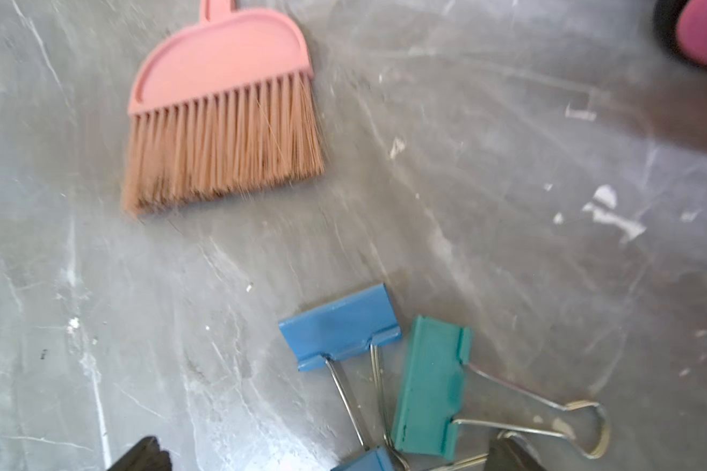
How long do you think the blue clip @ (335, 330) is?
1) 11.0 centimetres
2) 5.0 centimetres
2) 5.0 centimetres
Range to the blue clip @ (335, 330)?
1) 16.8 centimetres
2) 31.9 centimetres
1) 16.8 centimetres
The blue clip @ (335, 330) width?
2.6 centimetres
